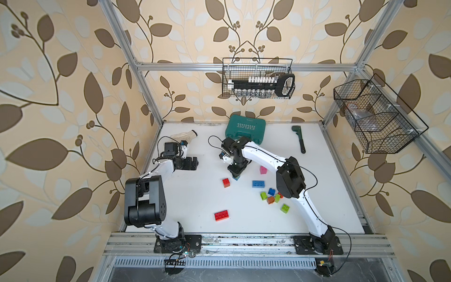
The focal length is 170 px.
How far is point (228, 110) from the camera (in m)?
1.184
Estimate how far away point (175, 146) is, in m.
0.783
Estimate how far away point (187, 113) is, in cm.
120.4
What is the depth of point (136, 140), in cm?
100.1
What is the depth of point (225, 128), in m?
1.138
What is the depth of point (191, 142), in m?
1.126
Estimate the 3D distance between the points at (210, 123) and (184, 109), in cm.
20.2
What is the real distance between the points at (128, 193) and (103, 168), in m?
0.387
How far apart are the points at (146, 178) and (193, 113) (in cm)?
75.8
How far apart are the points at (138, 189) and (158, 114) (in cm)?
80.5
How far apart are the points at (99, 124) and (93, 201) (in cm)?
30.4
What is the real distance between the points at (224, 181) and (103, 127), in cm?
60.1
